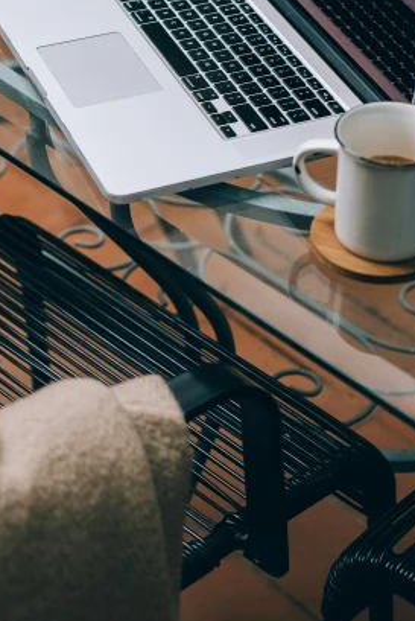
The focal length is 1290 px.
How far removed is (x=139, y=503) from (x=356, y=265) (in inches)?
11.4

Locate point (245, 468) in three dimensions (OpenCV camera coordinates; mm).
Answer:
(35, 147, 1229)

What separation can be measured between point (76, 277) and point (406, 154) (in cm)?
51

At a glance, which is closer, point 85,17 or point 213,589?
point 85,17

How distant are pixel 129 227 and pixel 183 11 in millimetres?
335

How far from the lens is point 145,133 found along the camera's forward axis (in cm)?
127

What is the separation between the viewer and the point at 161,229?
4.03 feet

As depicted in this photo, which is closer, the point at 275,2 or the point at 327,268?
the point at 327,268

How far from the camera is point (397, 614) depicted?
1.78 m

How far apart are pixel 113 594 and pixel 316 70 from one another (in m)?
0.60

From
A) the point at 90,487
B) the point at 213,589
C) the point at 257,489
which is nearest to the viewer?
the point at 90,487

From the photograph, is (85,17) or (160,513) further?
(85,17)

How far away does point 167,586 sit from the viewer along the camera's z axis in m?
1.11

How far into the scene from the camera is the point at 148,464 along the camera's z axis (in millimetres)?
1063

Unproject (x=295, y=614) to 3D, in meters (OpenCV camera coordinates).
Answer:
(0.12, 0.40, 1.77)

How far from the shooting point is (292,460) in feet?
4.42

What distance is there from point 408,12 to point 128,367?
19.0 inches

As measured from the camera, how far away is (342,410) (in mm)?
2005

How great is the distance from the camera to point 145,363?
4.74ft

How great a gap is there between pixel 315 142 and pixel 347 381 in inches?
8.4

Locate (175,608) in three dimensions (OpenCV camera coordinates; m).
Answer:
(-0.03, 0.26, 1.14)

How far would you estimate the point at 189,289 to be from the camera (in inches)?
69.3

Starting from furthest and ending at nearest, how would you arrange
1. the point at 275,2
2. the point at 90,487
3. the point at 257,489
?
the point at 275,2, the point at 257,489, the point at 90,487
